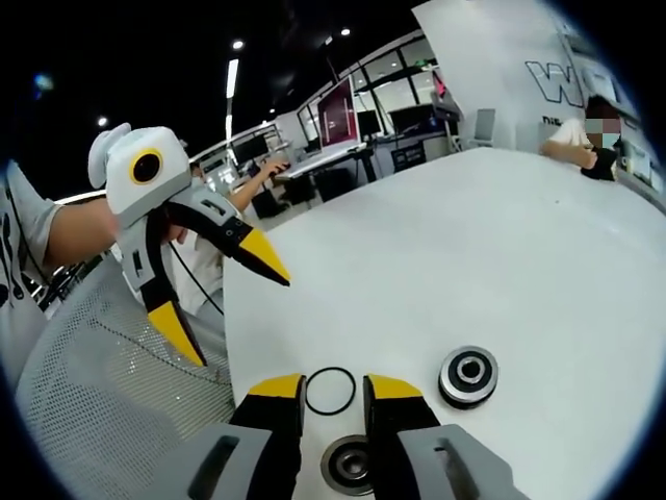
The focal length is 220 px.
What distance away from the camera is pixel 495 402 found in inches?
3.82

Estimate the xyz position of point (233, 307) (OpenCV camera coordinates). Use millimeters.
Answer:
(-145, 59, 288)

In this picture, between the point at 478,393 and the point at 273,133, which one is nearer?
the point at 478,393

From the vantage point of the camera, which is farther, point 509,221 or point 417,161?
point 417,161

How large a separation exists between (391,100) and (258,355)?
12.910 feet

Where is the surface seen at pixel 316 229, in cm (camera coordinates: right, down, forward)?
(-3.5, -7.1, 42.4)

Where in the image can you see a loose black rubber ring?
(330,391)

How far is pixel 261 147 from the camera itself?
2739 mm

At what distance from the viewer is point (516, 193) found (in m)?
0.314

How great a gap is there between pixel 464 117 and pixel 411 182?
6.400 ft

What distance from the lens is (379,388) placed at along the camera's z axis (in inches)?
3.54

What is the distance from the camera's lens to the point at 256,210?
3.295 metres

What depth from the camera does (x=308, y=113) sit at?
398.9cm

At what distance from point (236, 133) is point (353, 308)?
531.9cm

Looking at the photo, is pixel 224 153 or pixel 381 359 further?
pixel 224 153

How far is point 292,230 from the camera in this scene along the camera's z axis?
462 mm

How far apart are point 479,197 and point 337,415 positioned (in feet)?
1.369

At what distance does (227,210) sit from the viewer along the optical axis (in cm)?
15.8
